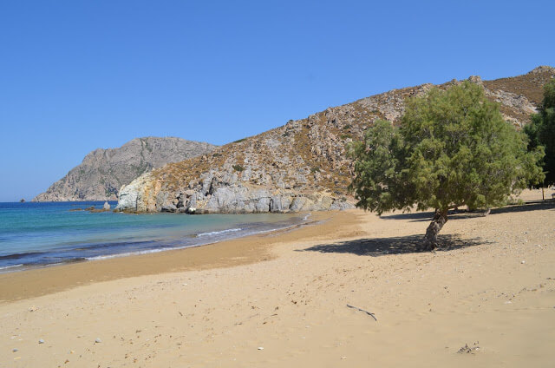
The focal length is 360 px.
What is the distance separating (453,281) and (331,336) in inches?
159

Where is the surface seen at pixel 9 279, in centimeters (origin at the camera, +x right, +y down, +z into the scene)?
(-1224, 433, 1656)

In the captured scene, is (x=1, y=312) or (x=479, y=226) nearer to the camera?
(x=1, y=312)

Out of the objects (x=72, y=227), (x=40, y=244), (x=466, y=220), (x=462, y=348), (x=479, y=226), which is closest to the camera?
(x=462, y=348)

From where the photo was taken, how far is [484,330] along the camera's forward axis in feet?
17.6

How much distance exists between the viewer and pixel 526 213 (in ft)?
74.5

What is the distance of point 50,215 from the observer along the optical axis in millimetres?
77875

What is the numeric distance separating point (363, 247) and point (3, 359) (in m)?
14.6

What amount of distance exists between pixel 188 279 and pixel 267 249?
27.0 feet

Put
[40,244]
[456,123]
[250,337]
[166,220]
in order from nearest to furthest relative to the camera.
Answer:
[250,337], [456,123], [40,244], [166,220]

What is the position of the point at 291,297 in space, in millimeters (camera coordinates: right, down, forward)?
(381, 3010, 9664)

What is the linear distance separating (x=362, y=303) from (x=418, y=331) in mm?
2282

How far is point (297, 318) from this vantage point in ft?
25.3

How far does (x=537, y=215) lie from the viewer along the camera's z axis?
20.8m

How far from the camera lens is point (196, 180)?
257 feet

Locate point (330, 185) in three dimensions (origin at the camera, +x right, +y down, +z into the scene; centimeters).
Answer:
(1051, 26, 7156)

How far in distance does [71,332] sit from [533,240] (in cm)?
1444

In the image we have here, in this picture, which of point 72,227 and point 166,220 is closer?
point 72,227

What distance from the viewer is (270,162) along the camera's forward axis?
7988 centimetres

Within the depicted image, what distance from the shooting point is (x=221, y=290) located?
1144cm

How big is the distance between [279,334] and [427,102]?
12366mm

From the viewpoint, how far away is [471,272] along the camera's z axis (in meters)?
9.24

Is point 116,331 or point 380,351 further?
point 116,331
